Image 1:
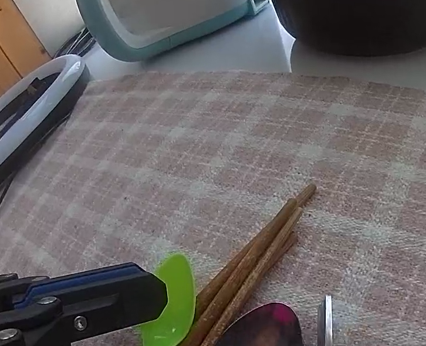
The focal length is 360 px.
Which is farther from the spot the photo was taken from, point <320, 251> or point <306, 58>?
point <306, 58>
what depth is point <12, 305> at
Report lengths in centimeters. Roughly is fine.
12
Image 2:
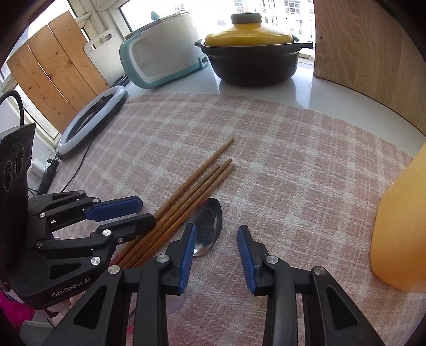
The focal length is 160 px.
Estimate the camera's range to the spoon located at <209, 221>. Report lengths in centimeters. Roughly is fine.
13
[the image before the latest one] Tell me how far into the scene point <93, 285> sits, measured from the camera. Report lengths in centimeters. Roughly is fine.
12
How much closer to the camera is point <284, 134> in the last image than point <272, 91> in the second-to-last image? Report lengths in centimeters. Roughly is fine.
8
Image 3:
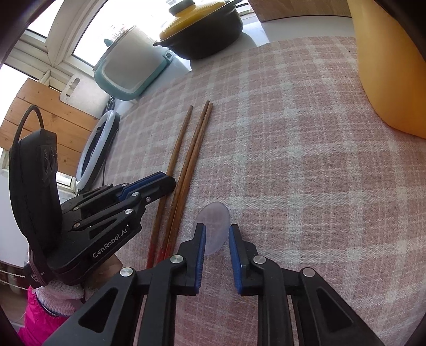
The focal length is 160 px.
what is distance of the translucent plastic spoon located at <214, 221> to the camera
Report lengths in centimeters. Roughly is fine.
14
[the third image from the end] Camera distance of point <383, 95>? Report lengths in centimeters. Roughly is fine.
20
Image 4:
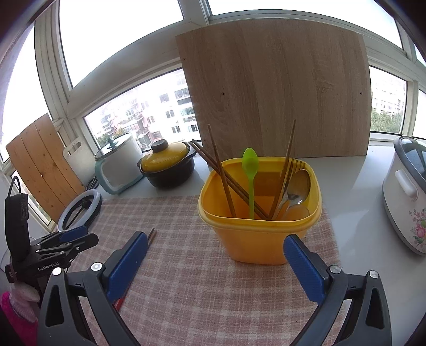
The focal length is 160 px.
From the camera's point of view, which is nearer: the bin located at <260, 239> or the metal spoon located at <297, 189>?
bin
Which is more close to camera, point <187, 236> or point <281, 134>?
point <187, 236>
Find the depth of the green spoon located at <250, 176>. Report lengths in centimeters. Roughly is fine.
23
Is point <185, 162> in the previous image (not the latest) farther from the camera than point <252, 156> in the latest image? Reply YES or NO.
NO
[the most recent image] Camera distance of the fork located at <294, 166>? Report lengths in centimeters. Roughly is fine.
21
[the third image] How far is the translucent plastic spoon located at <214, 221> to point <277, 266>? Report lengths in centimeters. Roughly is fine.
8
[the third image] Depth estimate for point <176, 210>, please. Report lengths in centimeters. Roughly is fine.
16
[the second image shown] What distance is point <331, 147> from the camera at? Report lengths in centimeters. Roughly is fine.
14
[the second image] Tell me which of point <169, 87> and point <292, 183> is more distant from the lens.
point <169, 87>
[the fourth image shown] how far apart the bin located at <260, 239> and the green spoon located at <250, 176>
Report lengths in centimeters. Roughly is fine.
10
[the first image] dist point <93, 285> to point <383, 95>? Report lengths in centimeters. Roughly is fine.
18
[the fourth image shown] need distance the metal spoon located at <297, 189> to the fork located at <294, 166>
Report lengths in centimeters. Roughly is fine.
3
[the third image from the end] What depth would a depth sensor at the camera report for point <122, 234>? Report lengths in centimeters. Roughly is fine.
11
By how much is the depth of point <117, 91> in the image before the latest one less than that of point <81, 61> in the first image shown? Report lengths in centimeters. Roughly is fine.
13
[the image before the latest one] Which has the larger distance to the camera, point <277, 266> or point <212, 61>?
point <212, 61>
